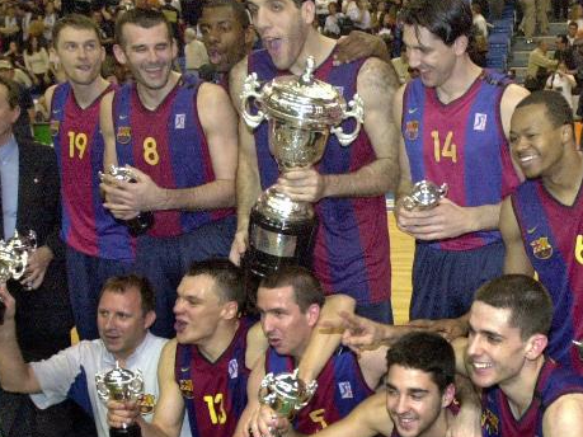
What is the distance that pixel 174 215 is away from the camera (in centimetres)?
478

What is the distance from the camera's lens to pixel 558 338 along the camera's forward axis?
400 centimetres

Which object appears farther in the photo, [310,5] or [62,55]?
[62,55]

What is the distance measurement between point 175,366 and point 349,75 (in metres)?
1.39

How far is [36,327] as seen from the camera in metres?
5.31

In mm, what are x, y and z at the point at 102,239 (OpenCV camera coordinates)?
(-839, 93, 5024)

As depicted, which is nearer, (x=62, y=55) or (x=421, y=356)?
(x=421, y=356)

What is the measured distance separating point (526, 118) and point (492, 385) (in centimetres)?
87

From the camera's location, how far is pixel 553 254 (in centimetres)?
395

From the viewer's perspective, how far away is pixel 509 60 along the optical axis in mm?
16698

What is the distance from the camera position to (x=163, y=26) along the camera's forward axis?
15.0 ft

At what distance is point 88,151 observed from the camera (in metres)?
5.01

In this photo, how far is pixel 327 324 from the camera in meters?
3.98

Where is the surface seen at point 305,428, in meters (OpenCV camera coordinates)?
(0.05, 0.81, 4.37)

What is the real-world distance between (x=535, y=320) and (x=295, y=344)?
1074 millimetres

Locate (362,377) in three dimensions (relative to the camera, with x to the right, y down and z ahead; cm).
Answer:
(27, 60, 428)

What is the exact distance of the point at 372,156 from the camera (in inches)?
172

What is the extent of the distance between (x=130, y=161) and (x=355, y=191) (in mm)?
1168

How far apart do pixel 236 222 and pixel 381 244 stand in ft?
2.16

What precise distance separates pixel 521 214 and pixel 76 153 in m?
2.09

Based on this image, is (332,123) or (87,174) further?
(87,174)
